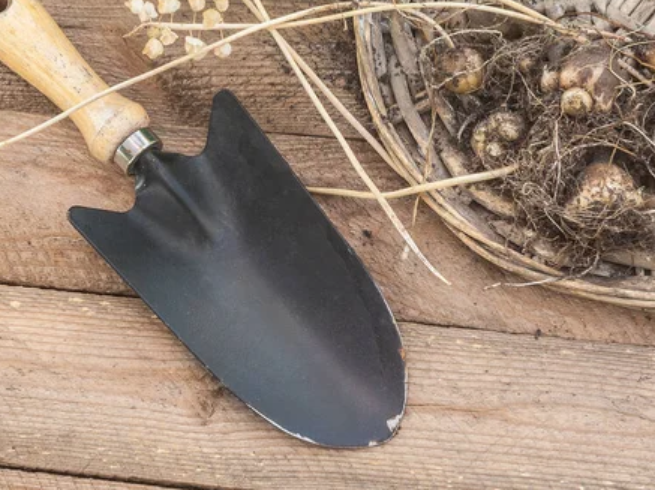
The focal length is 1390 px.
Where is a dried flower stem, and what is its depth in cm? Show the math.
Pixel: (420, 186)
Endpoints: (309, 191), (517, 167)
Apparent span = √((517 − 309)² + (191 − 167)²) = 209 px
True span ≈ 9.6 cm
Distance from the camera = focal length × true span / apparent span = 1390 × 9.6 / 209 = 63.8 cm
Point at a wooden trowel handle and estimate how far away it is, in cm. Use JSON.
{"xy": [42, 54], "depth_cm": 65.2}
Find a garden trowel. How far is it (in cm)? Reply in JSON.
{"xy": [218, 240], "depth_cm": 67.3}
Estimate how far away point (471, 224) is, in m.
0.659
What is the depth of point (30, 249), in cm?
69.6
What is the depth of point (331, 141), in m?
0.702
